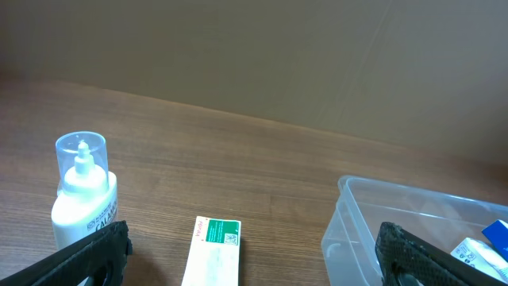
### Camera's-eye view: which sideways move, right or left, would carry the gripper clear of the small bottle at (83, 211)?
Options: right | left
right

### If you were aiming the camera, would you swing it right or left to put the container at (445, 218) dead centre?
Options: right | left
right

